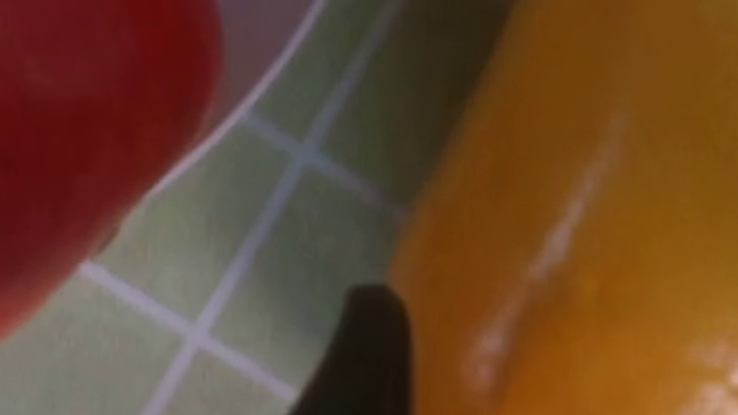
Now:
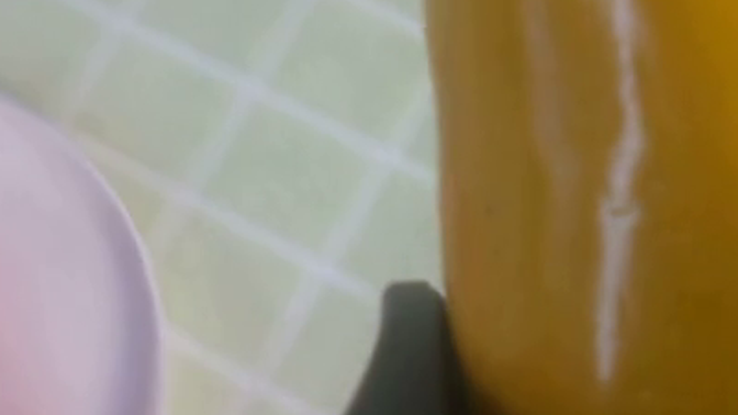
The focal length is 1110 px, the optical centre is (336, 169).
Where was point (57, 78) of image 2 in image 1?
out of view
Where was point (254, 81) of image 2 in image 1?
out of view
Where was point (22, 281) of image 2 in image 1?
out of view
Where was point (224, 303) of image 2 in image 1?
out of view
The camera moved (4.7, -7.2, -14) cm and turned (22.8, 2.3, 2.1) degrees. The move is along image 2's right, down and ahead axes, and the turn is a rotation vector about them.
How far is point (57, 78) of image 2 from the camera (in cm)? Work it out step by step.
In image 1: out of view, so can't triangulate
Depth by eye ≈ 37.8 cm
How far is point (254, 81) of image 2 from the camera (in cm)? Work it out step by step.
In image 1: out of view, so can't triangulate
Depth by eye ≈ 37.0 cm
